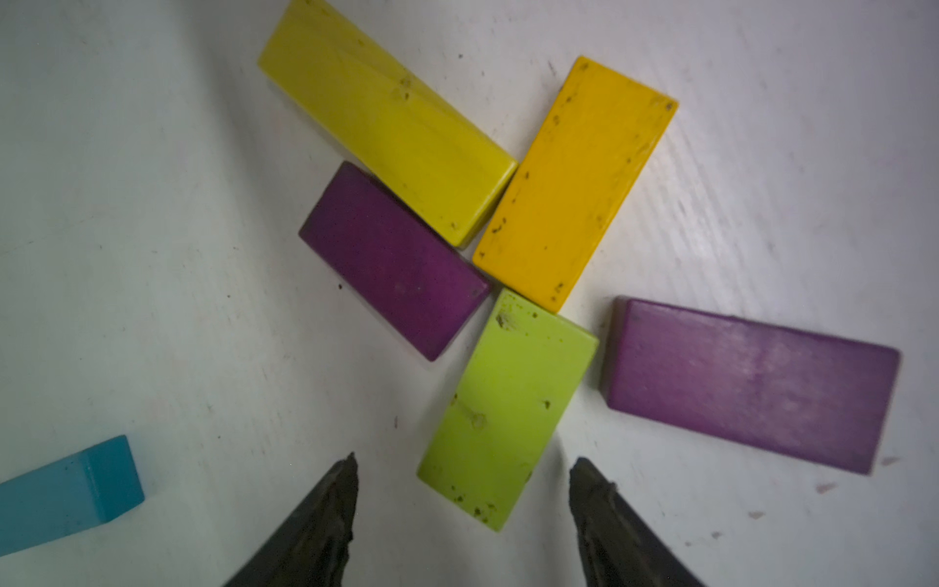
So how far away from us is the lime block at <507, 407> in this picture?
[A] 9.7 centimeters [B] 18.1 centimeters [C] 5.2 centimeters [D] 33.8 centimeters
[A]

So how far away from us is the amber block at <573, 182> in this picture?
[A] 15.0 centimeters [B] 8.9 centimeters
[B]

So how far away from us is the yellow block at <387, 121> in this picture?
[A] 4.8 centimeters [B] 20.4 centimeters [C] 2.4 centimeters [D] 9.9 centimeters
[D]

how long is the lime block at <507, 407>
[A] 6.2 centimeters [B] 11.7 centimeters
[A]

